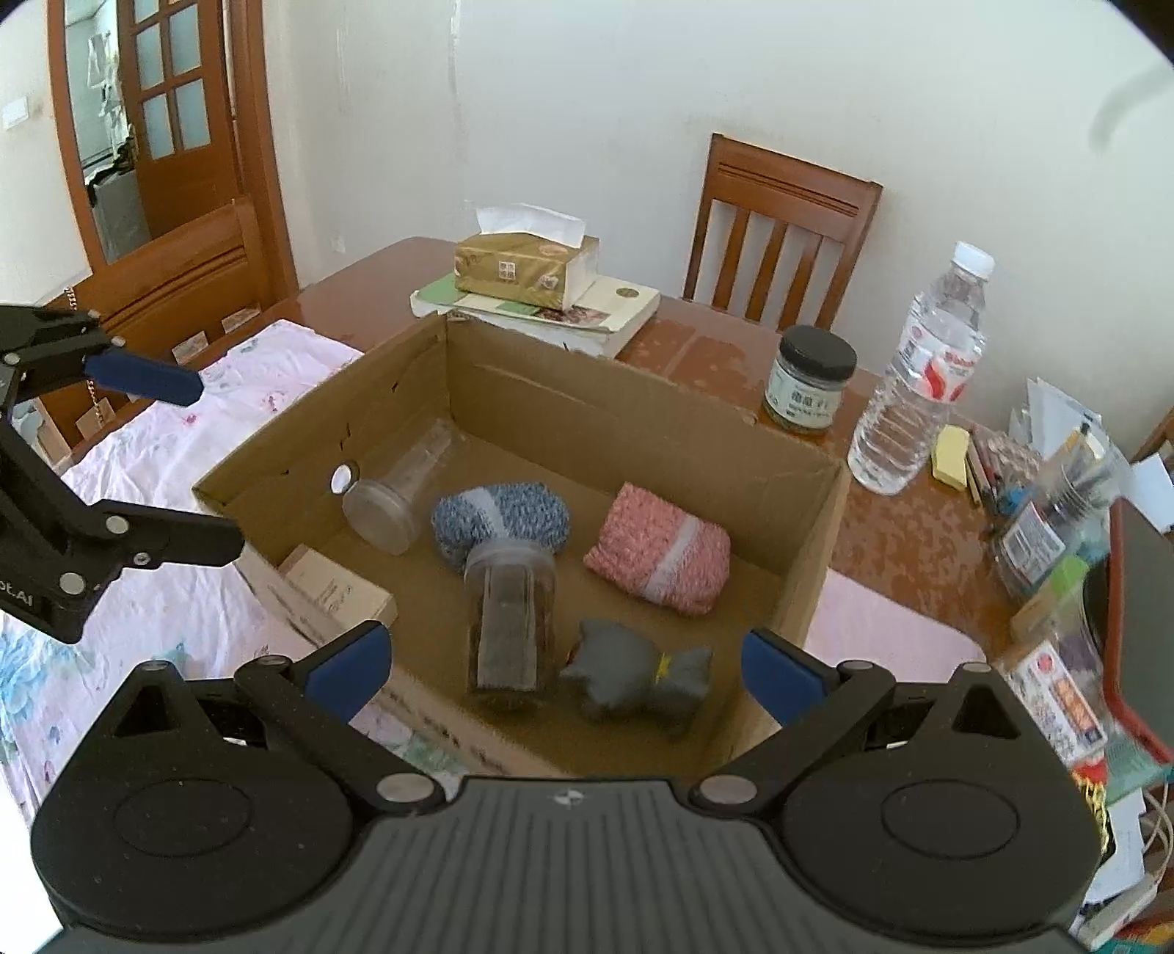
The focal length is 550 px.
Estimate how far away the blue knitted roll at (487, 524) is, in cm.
33.7
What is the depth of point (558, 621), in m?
0.321
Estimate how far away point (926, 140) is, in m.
0.737
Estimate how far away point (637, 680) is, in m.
0.256
